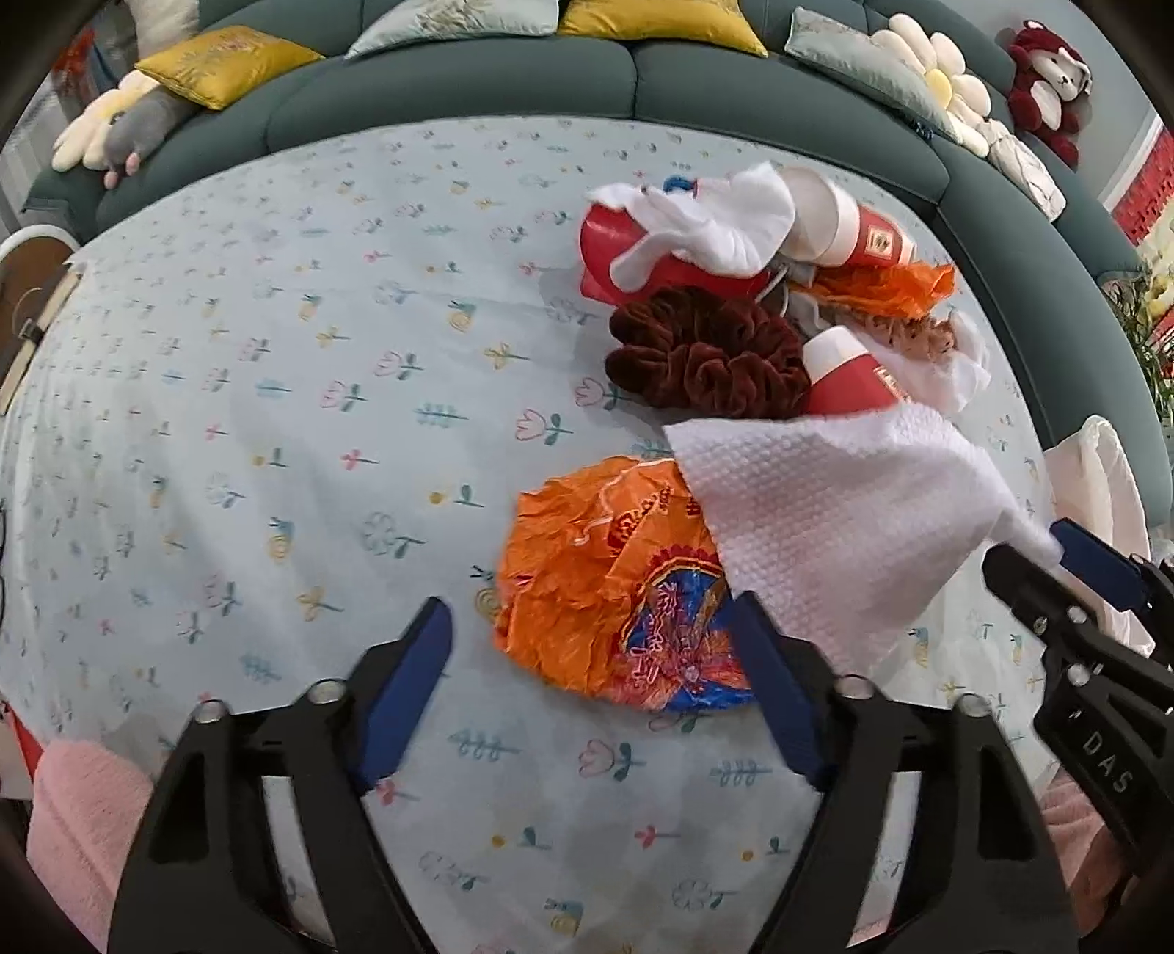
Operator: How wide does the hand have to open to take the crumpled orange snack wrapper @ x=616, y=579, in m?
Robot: Maybe 0.084 m.
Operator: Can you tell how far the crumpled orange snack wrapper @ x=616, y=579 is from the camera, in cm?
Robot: Looks like 13.8 cm.
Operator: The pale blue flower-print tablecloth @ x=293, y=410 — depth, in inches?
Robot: 7.2 in or so.
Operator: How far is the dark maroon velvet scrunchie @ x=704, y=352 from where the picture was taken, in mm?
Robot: The depth is 174 mm.
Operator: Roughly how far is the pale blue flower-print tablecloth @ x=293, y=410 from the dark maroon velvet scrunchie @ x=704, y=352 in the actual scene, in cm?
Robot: They're about 19.0 cm apart.
